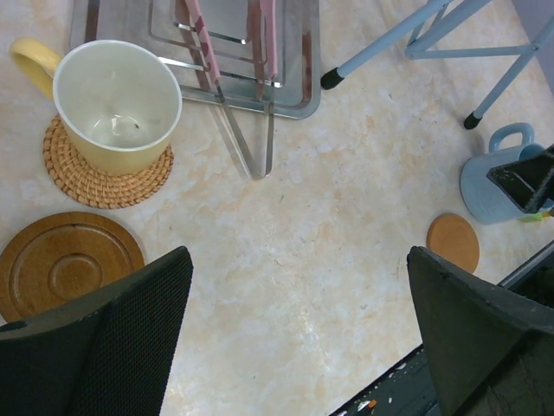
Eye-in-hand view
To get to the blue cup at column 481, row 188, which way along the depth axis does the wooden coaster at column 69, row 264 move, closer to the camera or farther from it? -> farther
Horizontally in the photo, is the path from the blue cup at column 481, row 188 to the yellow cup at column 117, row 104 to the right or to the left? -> left
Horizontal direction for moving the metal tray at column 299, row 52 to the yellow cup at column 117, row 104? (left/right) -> left
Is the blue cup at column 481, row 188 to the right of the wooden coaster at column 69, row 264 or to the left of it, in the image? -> right
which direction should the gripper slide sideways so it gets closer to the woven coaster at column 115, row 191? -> left
